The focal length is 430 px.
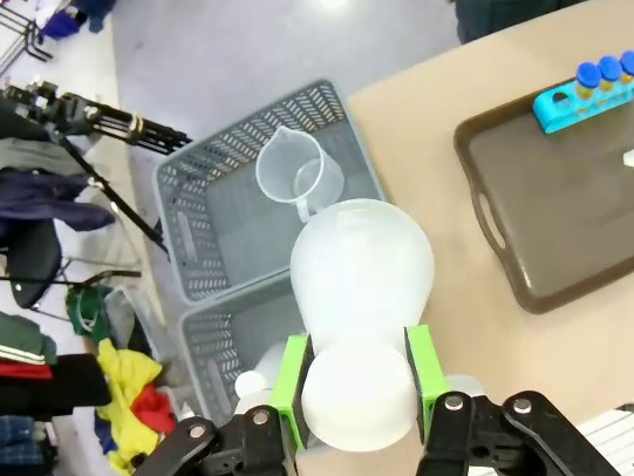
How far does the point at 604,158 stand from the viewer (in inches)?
20.06

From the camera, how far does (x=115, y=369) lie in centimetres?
153.7

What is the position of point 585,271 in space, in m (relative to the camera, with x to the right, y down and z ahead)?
(0.373, 0.046, 0.509)

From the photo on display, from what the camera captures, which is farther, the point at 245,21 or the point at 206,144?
the point at 245,21

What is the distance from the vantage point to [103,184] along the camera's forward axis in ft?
3.95

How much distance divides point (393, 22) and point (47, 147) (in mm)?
1573

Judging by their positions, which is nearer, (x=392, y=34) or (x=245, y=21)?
(x=392, y=34)

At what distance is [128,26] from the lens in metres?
2.12

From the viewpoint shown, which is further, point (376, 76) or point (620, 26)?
point (376, 76)

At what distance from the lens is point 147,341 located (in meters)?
1.63

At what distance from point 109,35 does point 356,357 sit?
2713 mm

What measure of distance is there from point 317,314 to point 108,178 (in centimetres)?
214.0

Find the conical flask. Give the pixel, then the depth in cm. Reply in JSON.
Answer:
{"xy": [362, 266], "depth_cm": 18.7}

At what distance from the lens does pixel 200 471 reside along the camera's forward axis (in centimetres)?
10.0

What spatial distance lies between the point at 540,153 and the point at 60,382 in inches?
60.29

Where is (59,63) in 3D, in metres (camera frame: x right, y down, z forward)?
(-1.725, -1.164, 2.311)

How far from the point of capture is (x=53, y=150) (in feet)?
5.20

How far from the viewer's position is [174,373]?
1.68 meters
